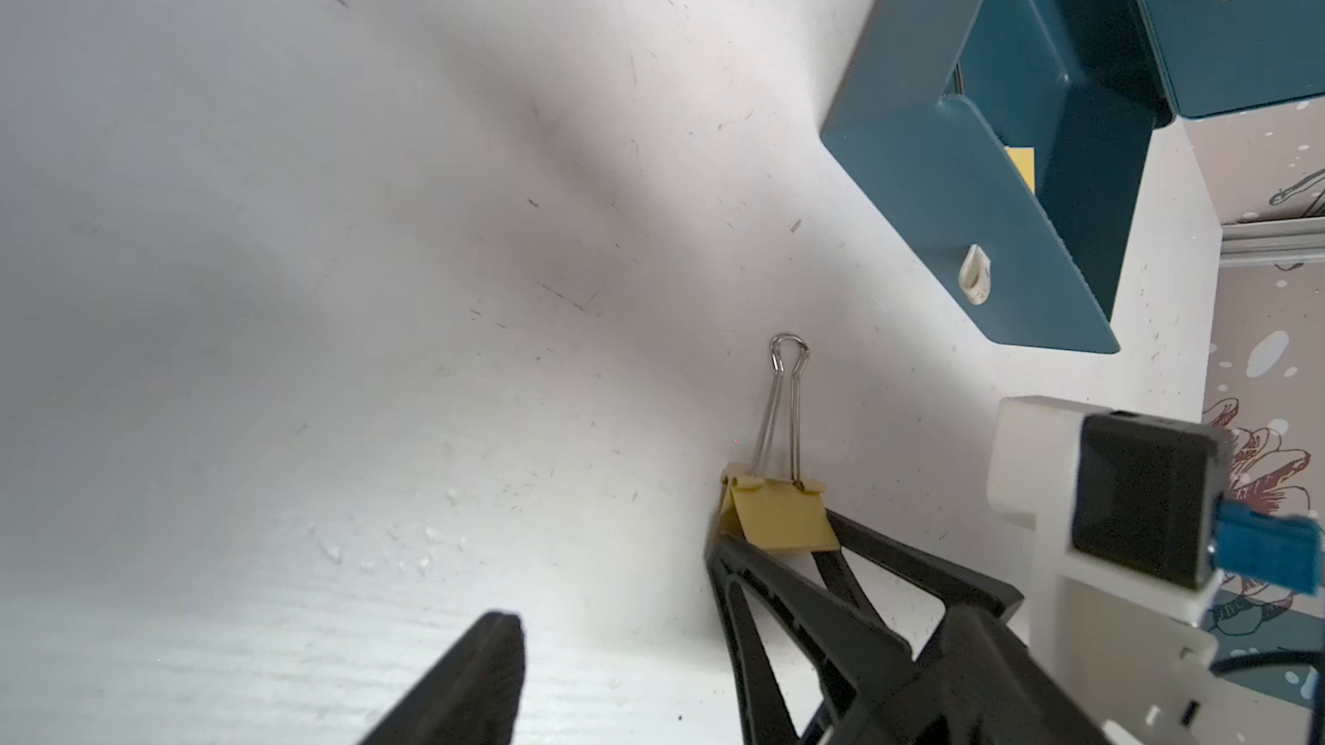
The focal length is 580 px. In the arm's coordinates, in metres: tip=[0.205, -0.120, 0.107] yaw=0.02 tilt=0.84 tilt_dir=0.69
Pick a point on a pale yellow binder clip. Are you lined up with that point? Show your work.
Pale yellow binder clip: pixel (771, 512)
Going straight down, the gripper lands at: (516, 494)
Gap right in the image ≈ 0.091 m
Gap up in the image ≈ -0.021 m
Image right, in the arm's axes = (cos(yaw), sin(yaw)) = (cos(0.02), sin(0.02)) = (1.000, 0.020)
Image up, in the arm's axes = (-sin(yaw), cos(yaw)) = (-0.020, 1.000)
Move = gap right × image right + gap up × image up = 0.091 × (1.000, 0.020) + (-0.021) × (-0.020, 1.000) = (0.091, -0.019) m
Target = tip + move = (0.205, -0.120) + (0.091, -0.019) = (0.296, -0.139) m
Length of the move = √(0.091² + (-0.019)²) = 0.093 m
Lined up (within 0.02 m)? 0.093 ≥ 0.02, so no
